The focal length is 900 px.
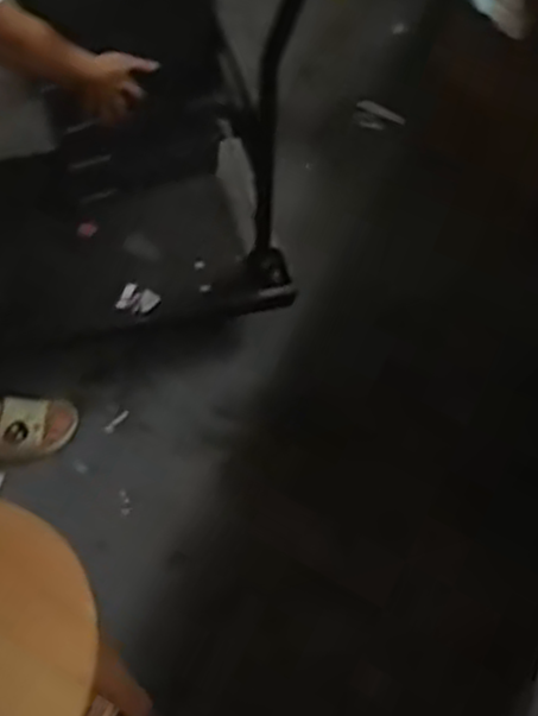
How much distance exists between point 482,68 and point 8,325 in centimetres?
103.4

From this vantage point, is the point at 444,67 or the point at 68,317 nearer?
the point at 68,317

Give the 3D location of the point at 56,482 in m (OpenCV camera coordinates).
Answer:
(-0.358, 0.206, 1.546)

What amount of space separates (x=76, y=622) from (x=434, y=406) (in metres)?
1.09

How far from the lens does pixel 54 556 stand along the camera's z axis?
2.555 feet

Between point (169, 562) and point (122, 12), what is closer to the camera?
point (122, 12)

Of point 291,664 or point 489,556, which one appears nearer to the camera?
point 489,556

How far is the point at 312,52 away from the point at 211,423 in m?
1.03

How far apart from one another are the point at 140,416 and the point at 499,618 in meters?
0.81

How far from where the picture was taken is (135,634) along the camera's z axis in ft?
5.21

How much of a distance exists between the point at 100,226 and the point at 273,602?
727 millimetres

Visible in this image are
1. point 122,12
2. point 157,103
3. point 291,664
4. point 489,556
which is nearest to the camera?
point 489,556

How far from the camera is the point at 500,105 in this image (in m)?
1.73

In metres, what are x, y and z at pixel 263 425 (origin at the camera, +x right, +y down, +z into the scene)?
(-0.012, 0.119, 1.679)

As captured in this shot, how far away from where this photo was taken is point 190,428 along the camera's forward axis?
163.4cm

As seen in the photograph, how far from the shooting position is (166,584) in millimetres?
1610

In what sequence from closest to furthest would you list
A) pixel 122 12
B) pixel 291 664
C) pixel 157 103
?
pixel 122 12, pixel 157 103, pixel 291 664

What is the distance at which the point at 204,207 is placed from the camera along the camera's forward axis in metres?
1.61

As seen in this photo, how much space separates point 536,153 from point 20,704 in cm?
137.2

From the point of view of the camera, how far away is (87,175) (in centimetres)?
156.7

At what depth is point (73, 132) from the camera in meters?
1.53

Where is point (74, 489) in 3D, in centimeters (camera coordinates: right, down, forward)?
(-33.1, 21.9, 156.1)

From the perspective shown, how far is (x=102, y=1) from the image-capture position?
1.32 meters
